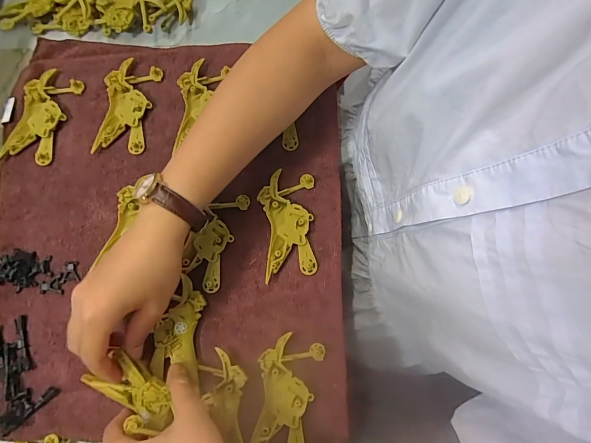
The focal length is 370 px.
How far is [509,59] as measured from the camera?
188 millimetres

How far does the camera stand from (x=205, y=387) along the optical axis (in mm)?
316

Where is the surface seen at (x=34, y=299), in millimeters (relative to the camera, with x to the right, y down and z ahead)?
(-243, 72, 336)

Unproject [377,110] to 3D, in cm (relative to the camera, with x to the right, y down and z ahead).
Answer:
(7.0, -9.4, 31.1)

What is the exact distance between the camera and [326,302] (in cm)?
33.9

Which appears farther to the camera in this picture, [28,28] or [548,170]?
[28,28]

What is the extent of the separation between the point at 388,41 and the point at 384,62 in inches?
0.96

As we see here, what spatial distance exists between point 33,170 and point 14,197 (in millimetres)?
32

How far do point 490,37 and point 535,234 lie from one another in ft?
0.352

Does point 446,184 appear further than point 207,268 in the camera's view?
No

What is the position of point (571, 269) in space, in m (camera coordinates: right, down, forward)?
(0.130, 0.023, 0.175)

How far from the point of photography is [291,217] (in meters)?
0.350

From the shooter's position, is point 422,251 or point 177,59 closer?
point 422,251

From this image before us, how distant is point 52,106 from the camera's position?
0.373 meters

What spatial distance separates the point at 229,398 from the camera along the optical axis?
0.312 metres

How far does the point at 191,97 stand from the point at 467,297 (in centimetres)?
31.6

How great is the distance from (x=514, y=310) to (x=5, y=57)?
0.537m

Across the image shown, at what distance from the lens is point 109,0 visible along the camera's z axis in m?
0.391

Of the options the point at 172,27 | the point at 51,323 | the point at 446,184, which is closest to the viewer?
the point at 446,184

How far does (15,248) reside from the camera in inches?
13.63

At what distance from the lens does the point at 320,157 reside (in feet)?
1.215

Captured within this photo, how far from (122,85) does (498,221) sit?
0.371 m

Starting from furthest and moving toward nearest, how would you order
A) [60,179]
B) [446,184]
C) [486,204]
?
[60,179], [446,184], [486,204]
